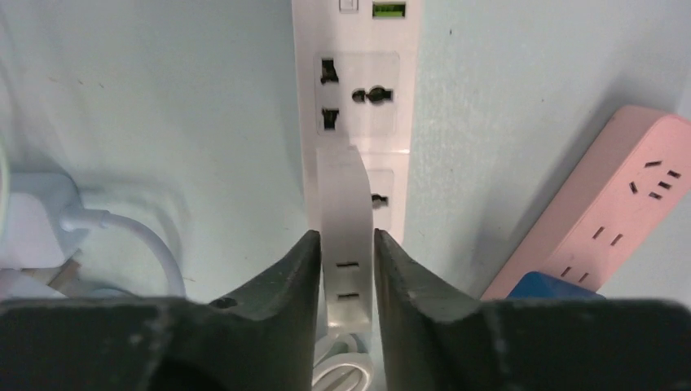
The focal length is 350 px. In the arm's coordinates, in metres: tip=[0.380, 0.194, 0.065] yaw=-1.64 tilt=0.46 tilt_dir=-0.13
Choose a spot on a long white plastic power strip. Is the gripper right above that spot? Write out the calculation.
Long white plastic power strip: pixel (356, 34)
Where the gripper would land: (347, 237)
Error right in the image ≈ 0.005 m
Error up in the image ≈ 0.079 m
Image right, in the arm's axes = (cos(yaw), sin(yaw)) = (cos(-1.64), sin(-1.64)) = (-0.069, -0.998)
Image up, in the arm's axes = (-sin(yaw), cos(yaw)) = (0.998, -0.069)
Move = error right × image right + error up × image up = 0.005 × (-0.069, -0.998) + 0.079 × (0.998, -0.069) = (0.078, -0.010) m
New position = tip + move = (0.380, 0.194) + (0.078, -0.010) = (0.458, 0.184) m
Distance to move = √(0.078² + (-0.010)²) = 0.079 m
Lined up (within 0.02 m)? 0.079 ≥ 0.02, so no
